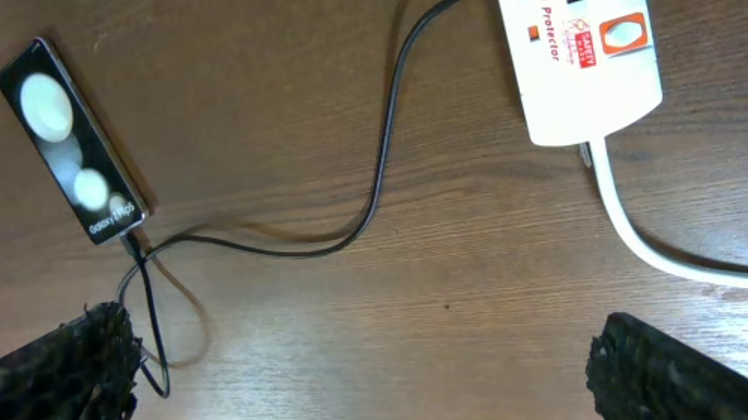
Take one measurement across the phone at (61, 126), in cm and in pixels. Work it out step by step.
Real span ≈ 16.4 cm
Edge pixels: (20, 56), (124, 232)
Span in the image = √((124 - 20)² + (232 - 56)²) = 204 px
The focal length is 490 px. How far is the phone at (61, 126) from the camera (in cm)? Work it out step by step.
Depth = focal length · real span / span in the image = 490 · 16.4 / 204 = 39.4 cm
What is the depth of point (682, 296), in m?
0.277
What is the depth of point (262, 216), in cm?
35.9
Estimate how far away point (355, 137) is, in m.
0.319
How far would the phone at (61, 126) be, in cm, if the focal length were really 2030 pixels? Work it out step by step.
Depth = focal length · real span / span in the image = 2030 · 16.4 / 204 = 163.2 cm
